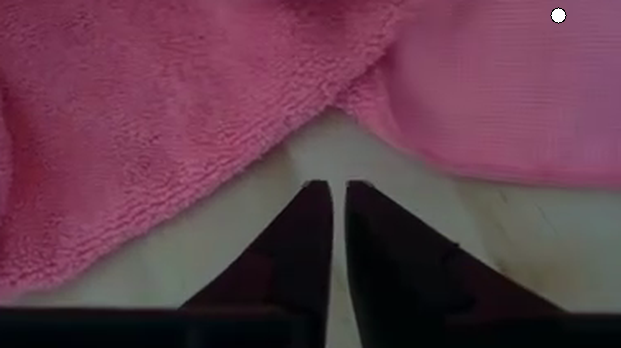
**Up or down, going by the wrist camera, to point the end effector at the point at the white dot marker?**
up

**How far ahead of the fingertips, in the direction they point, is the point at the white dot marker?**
7.5 cm

